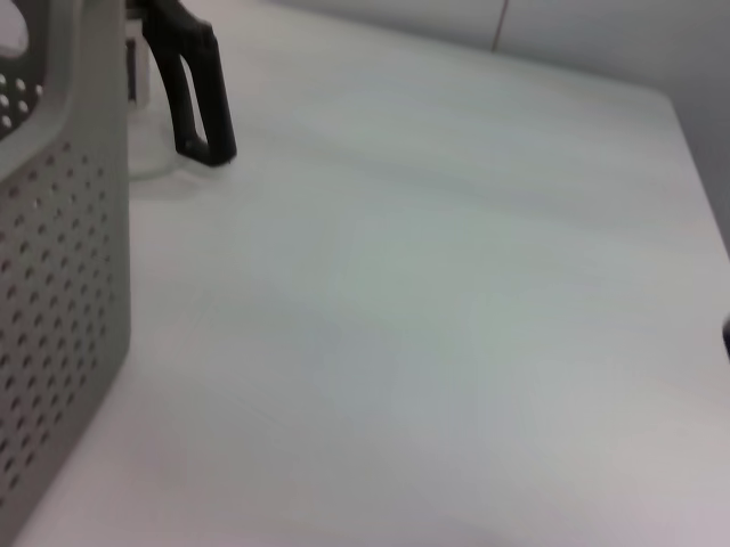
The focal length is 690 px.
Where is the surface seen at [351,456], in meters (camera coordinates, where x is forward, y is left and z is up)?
(0.319, 0.003, -0.082)

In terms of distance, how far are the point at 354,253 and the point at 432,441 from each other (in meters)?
0.150

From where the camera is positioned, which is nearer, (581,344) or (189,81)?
(581,344)

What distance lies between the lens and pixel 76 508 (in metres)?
0.280

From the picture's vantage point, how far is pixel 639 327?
0.427 meters

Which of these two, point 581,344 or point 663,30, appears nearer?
point 581,344

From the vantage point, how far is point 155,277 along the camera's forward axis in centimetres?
39.5

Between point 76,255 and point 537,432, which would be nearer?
point 76,255

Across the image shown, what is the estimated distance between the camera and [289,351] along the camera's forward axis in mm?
365

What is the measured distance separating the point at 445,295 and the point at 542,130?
28.3 centimetres

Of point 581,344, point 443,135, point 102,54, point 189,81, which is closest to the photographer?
point 102,54

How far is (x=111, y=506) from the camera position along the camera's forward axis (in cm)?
28.3

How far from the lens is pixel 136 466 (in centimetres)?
29.9

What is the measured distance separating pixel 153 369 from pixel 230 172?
0.643 ft

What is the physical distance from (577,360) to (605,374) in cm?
1.6

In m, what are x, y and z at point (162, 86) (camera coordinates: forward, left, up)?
(0.579, 0.161, 0.160)

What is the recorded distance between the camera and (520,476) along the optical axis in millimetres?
325

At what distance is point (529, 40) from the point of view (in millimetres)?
788

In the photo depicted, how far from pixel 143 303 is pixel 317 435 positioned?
4.92 inches

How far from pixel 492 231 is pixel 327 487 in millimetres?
246

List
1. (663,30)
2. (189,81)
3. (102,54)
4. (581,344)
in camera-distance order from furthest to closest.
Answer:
(663,30)
(189,81)
(581,344)
(102,54)

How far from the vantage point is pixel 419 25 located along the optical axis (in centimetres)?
80.2

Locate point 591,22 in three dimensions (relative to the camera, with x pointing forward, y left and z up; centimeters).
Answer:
(76.3, -25.4, 27.9)
